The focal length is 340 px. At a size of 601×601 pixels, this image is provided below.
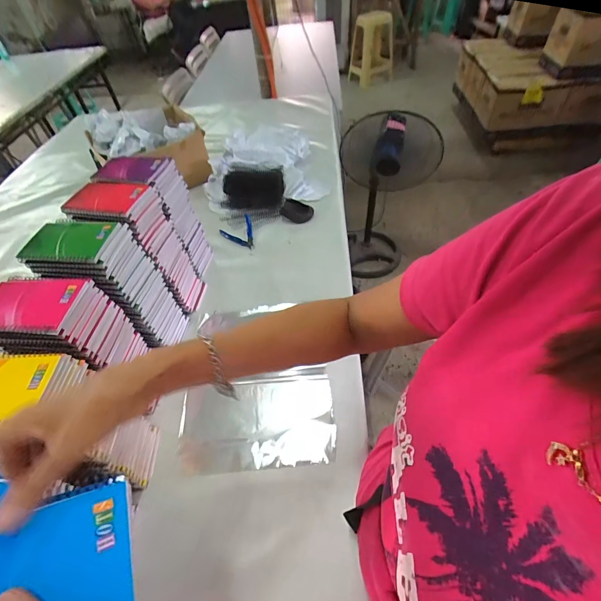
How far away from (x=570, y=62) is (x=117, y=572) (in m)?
2.127

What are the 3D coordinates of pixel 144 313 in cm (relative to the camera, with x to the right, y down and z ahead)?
(-26.7, 2.2, 57.7)

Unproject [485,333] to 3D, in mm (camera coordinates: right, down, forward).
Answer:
(125, 22, 227)

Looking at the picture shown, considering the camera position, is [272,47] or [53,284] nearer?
[53,284]

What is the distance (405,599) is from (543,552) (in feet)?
0.426

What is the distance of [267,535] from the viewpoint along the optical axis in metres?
0.468

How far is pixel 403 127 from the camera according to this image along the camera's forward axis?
132.0 centimetres

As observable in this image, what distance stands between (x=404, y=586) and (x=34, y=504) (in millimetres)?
274

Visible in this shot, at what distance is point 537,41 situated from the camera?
1749mm

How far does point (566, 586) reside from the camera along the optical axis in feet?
0.526

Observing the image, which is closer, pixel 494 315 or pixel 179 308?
pixel 494 315

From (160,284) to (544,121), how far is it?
2.058 metres

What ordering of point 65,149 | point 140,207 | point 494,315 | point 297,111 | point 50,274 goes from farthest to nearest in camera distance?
point 297,111 → point 65,149 → point 140,207 → point 50,274 → point 494,315

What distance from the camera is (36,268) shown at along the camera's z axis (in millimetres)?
491

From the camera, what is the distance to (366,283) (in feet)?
5.445

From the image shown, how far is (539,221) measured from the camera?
200mm

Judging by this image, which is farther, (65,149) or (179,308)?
(65,149)

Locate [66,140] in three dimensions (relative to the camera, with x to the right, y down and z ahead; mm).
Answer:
(-775, -531, 1114)

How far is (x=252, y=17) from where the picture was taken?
1.251 meters

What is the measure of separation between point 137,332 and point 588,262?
0.573 metres

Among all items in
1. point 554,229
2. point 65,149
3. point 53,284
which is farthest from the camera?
point 65,149

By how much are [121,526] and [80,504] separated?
0.033m

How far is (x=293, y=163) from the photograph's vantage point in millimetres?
1013
